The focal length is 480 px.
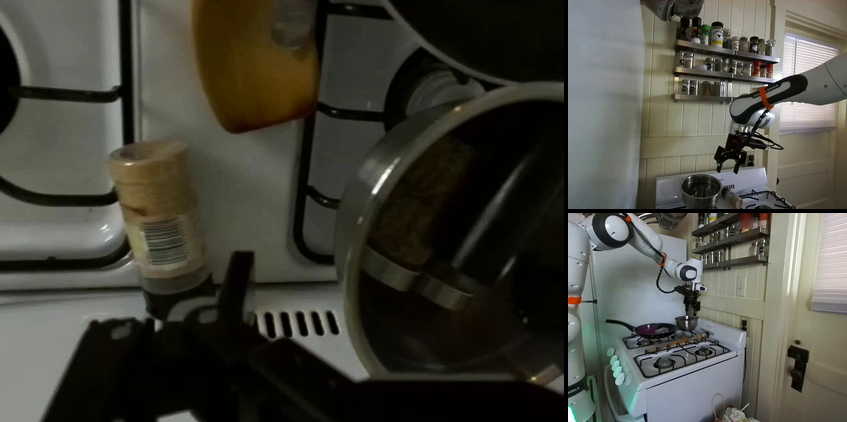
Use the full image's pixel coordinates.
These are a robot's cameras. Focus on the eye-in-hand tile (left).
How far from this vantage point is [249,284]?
136 mm

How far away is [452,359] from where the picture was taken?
287 millimetres

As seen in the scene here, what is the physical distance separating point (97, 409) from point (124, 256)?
24.3 centimetres

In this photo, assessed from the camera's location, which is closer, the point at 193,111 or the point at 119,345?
the point at 119,345

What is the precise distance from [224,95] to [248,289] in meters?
0.168

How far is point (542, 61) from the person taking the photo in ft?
0.845

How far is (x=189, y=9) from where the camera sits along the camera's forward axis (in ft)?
0.884

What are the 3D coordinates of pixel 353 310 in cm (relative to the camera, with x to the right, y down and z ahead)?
(3.2, 4.5, 21.7)

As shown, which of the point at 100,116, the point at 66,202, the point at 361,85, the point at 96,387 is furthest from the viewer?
the point at 361,85

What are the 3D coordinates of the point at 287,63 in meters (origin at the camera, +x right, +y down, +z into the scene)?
(0.003, -0.086, 0.281)

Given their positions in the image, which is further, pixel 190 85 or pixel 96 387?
pixel 190 85

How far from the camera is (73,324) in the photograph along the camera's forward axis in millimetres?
298

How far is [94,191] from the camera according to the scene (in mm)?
318

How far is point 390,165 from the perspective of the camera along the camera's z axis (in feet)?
0.676

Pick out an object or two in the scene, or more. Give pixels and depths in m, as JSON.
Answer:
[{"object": "bottle", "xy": [163, 221], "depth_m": 0.267}]

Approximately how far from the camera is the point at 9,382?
26.3cm

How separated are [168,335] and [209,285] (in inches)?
7.34

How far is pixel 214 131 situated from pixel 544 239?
0.207 metres
